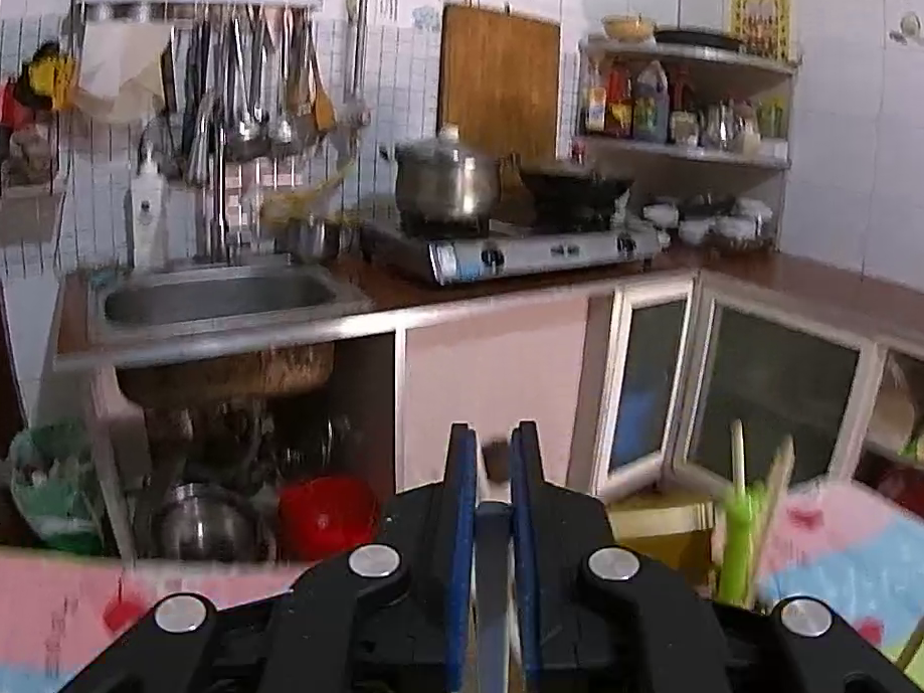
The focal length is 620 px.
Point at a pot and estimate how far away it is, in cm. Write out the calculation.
Location: (443, 178)
Endpoints: (395, 192), (497, 162)
Span in the image = √((497 - 395)² + (192 - 162)²) = 106 px
True span ≈ 23.9 cm
Distance from the camera = focal length × true span / span in the image = 620 × 23.9 / 106 = 139.8 cm
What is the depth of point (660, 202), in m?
2.237
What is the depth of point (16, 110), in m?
0.991
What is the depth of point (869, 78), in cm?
165.7
